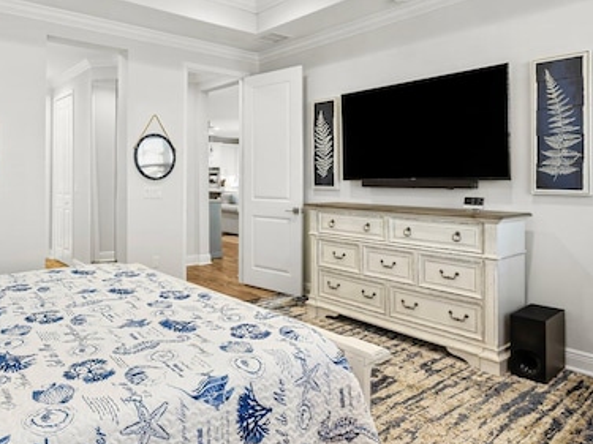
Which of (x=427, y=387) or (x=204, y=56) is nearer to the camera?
(x=427, y=387)

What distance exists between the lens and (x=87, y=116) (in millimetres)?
5588

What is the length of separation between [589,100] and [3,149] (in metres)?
4.04

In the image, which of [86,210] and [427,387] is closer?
[427,387]

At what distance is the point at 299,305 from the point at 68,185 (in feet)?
12.4

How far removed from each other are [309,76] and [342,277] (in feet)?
6.72

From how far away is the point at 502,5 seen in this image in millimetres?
3483

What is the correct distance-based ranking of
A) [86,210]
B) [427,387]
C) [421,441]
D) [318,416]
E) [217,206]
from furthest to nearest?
[217,206] → [86,210] → [427,387] → [421,441] → [318,416]

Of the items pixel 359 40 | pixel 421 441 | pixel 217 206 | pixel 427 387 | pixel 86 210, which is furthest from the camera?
pixel 217 206

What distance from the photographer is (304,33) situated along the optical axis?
14.9 ft

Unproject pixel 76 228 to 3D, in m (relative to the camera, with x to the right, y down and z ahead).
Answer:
(-2.92, 0.09, 5.83)

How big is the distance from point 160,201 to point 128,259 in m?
0.65

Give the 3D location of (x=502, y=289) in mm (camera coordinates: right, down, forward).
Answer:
(1239, 406, 3245)

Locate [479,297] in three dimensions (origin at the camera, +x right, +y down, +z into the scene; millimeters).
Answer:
(1115, 461, 3259)

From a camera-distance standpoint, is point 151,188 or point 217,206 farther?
point 217,206

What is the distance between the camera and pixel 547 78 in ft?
10.8

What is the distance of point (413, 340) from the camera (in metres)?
3.71

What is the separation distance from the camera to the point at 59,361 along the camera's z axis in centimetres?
145

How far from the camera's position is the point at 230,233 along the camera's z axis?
994cm

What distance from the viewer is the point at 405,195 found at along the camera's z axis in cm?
408

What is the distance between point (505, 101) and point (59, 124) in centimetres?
565

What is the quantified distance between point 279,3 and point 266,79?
31.9 inches

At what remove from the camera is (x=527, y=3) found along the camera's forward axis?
3374mm
